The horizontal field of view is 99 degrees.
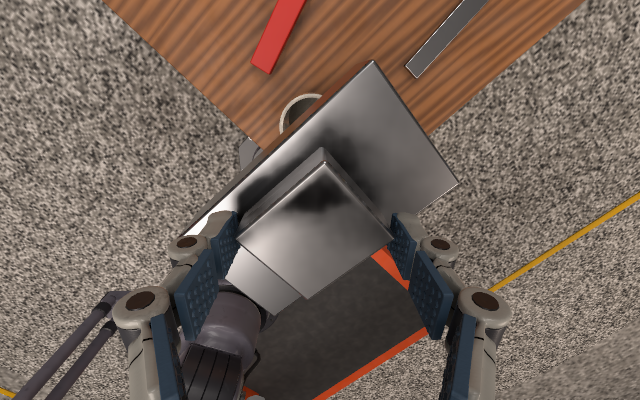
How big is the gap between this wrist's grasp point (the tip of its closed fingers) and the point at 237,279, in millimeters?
70

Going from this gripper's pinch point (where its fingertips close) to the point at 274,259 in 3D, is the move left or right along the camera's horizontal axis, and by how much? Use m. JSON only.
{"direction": "left", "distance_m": 0.020}

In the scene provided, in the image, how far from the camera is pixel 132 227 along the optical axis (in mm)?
1400

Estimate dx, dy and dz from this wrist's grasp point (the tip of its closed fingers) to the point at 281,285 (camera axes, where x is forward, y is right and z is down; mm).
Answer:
(41, -23, 36)

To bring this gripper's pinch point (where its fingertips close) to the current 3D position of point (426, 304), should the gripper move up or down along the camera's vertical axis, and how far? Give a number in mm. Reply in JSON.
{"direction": "down", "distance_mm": 18}

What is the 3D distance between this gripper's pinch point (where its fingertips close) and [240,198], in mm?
49

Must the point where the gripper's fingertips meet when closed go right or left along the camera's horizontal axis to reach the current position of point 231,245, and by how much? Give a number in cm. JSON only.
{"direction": "left", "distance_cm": 4.1}

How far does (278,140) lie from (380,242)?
0.08 m

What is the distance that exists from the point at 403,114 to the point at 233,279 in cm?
14.1

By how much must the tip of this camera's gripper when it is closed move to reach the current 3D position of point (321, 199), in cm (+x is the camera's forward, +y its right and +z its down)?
(-1.3, 0.3, -2.1)

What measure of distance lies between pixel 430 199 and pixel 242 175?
11.0 cm

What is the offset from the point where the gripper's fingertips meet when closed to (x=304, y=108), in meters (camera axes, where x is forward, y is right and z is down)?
(0.249, -0.019, -0.150)

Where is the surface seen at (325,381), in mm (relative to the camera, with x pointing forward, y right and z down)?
(1522, 31, 1012)

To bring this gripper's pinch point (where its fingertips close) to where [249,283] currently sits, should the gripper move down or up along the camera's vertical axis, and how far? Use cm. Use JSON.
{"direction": "down", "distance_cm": 3.4}

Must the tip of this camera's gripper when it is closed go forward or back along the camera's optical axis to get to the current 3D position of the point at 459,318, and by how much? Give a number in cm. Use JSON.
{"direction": "back", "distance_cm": 5.0}

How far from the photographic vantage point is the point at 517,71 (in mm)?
1176

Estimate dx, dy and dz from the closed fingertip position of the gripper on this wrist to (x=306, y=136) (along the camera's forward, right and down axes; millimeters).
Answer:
(3, -4, -53)

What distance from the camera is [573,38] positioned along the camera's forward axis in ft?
3.72

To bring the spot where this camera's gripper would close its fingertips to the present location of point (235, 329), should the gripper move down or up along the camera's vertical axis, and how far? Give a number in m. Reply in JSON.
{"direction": "down", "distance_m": 0.155}

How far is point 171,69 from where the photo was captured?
111.8 centimetres
